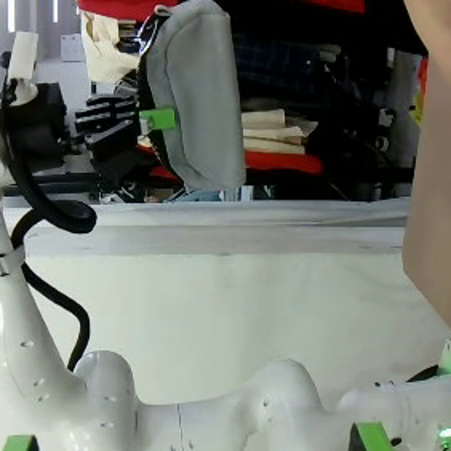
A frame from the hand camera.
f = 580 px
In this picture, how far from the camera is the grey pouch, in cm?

56.6cm

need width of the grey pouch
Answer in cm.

10.2cm

